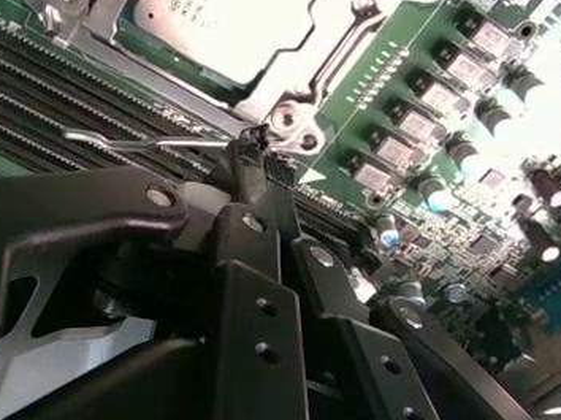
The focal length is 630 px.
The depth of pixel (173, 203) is 0.112 m.
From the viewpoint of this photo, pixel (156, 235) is 0.104 m away.
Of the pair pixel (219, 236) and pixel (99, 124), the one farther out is pixel (99, 124).
